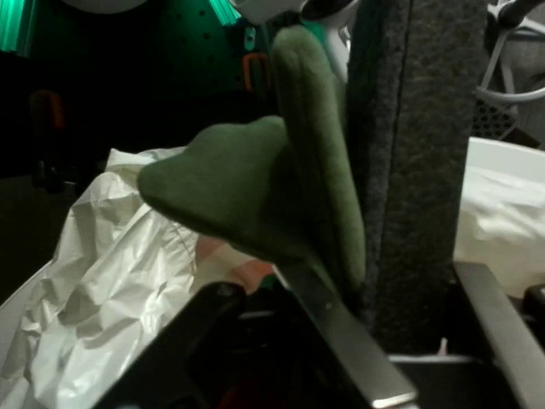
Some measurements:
Figure out whether the dark grey eraser at (416,170) or the spot at pixel (202,204) is nearer the camera.
The dark grey eraser at (416,170) is closer.

Figure out whether the spot at pixel (426,318) or the spot at pixel (34,34) is nearer the camera.
The spot at pixel (426,318) is closer.

Figure out whether the spot at pixel (143,390) or the spot at pixel (167,248) is nearer the camera.
The spot at pixel (143,390) is closer.

